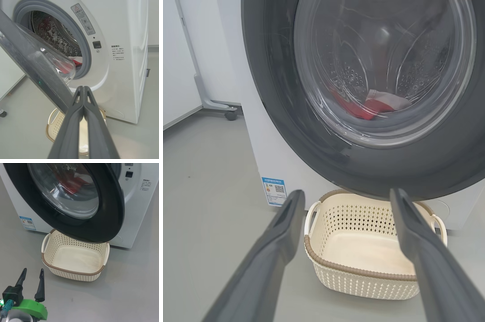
Question: Is the clothes near <373, 107> farther from the camera than pixel <432, 285>, or is it the other way around?
Answer: the clothes near <373, 107>

Question: Along the viewing direction, how far away is pixel <337, 123>?
Answer: 47.6 centimetres

Question: Pixel <241, 114> closer than 70 centimetres to the lens?
Answer: no

Question: Tell me the distance from the viewpoint to pixel <377, 274>.
Answer: 37.1 centimetres

Question: Of pixel <378, 187> and pixel <298, 135>, is the latter farther from the camera?
Answer: yes

Question: If I'm looking through this camera, how far away is pixel <164, 247>?
Answer: 61.0 centimetres

Question: Give me the direct distance from pixel <241, 114> to the clothes near <373, 107>.
Answer: 101.5 centimetres

